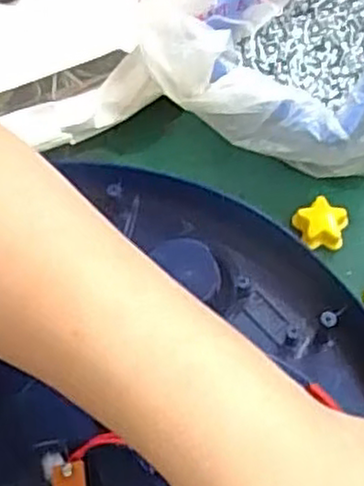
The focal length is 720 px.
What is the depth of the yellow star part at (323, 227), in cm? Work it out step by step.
Endpoints: (291, 222), (348, 222)
Physical span ≈ 2.9 cm
Span in pixels = 348 - 291 = 57 px
Depth = focal length × physical span / span in pixels = 720 × 2.9 / 57 = 36.6 cm
